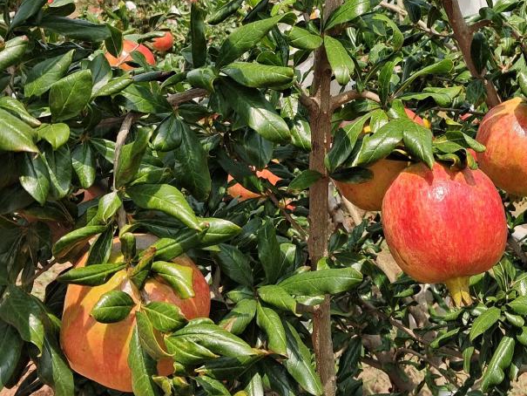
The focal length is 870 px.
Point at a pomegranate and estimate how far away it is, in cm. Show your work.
Pixel: (116, 336)
Edges: (68, 360), (194, 265)
Span in the image = sqrt((194 - 68)^2 + (360 - 265)^2) = 158 px
Actual span ≈ 9.9 cm
Depth = focal length * actual span / span in the image = 870 * 9.9 / 158 = 54.5 cm
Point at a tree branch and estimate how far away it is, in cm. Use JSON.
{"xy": [321, 128], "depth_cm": 63.6}
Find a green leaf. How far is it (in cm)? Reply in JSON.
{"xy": [143, 372], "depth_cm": 51.2}
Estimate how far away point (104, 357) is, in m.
0.536
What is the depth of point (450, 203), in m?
0.635
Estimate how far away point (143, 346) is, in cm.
51.2
